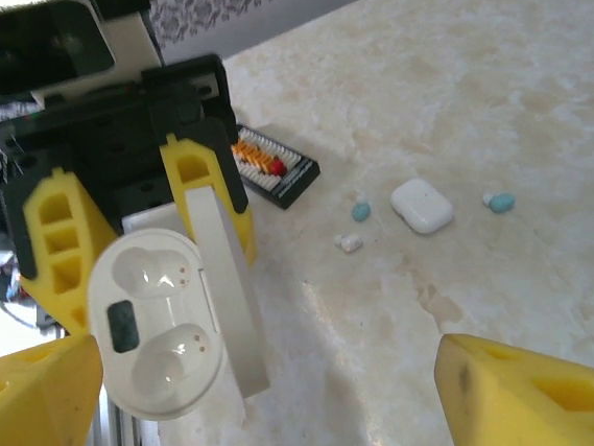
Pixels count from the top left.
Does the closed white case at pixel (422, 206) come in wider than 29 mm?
Yes.
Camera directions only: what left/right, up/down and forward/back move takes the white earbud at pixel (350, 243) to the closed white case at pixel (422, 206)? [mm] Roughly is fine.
right: 70, then up: 38, then back: 8
